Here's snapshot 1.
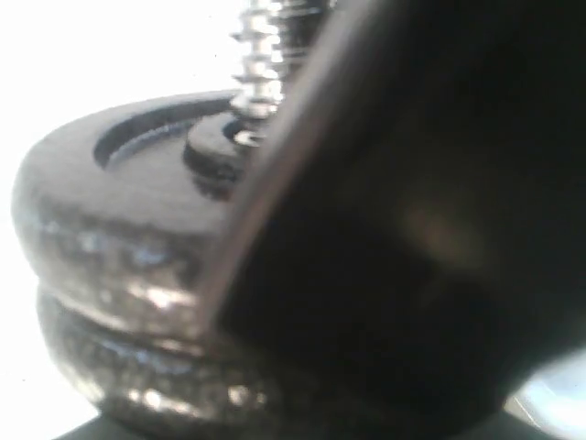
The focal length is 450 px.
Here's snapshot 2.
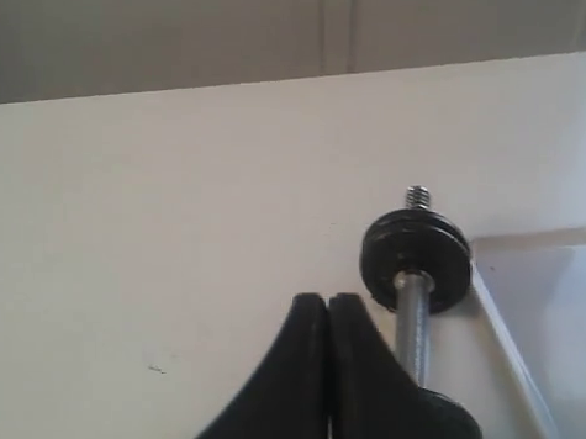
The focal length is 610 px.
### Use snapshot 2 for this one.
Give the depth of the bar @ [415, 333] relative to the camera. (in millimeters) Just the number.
446

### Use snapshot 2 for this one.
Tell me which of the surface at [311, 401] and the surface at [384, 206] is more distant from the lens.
surface at [384, 206]

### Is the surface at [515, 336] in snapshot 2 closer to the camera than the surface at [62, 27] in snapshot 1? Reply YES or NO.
NO.

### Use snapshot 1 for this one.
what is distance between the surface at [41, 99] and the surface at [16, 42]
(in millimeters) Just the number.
31

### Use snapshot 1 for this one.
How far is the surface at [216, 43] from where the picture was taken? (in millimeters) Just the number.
222

